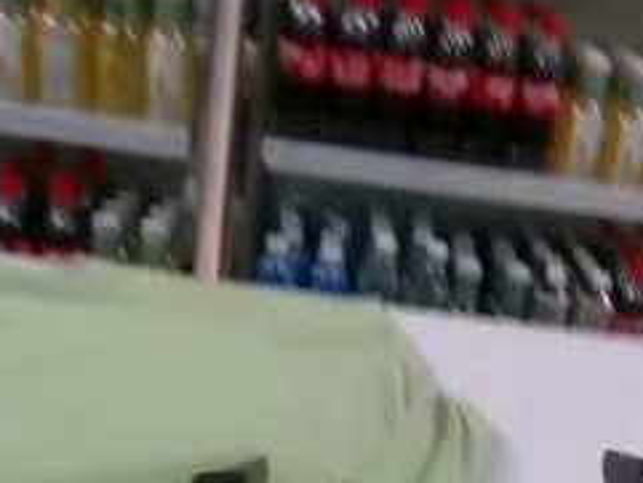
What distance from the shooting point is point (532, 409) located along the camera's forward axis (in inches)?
16.78

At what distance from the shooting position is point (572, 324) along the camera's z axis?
1.389m

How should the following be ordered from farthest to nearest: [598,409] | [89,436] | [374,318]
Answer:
[374,318], [598,409], [89,436]

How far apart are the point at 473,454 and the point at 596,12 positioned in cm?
141.0

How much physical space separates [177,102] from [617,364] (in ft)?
3.131

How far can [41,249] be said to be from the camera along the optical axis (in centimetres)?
139.1

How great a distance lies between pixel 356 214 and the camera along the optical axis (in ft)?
5.165

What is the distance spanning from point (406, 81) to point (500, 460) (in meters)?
1.015

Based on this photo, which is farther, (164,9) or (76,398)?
(164,9)

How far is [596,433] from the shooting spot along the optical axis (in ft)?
1.339

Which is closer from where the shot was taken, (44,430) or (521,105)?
(44,430)

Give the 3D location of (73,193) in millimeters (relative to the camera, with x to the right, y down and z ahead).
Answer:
(-360, -66, 1401)

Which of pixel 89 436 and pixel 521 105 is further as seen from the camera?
pixel 521 105

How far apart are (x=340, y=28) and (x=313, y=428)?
101.4 cm

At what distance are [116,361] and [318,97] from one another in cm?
96.7

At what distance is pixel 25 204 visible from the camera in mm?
1400

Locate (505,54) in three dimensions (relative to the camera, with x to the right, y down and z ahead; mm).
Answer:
(277, -275, 1322)

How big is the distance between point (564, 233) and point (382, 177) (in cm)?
43.8

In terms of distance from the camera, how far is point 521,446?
1.273 feet

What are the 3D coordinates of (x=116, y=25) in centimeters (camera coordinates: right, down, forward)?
(-27.8, -29.6, 133.5)

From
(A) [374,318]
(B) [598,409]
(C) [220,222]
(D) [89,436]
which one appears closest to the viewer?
(D) [89,436]

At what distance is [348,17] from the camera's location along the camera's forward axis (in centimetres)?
131.9

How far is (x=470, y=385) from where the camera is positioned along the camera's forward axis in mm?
443
